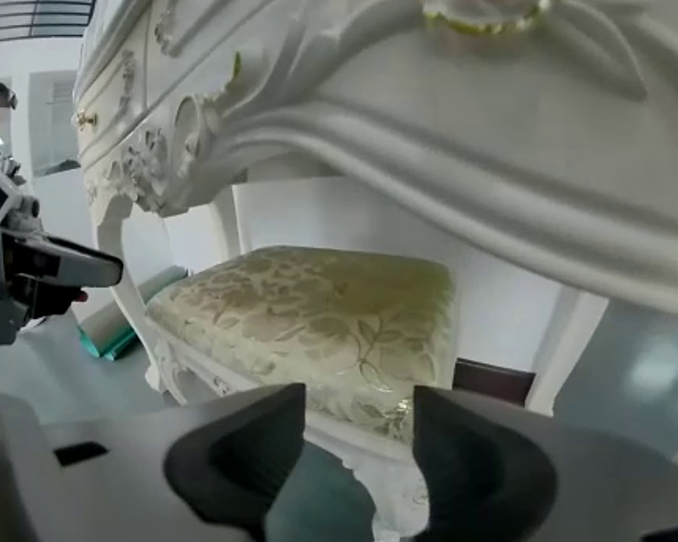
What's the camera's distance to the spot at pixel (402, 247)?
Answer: 51.7 centimetres, roughly.
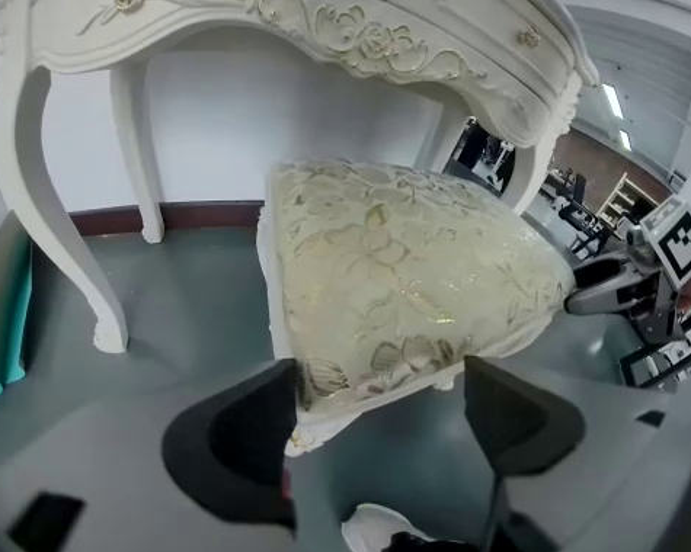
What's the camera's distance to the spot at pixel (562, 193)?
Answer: 318.9 centimetres, roughly.
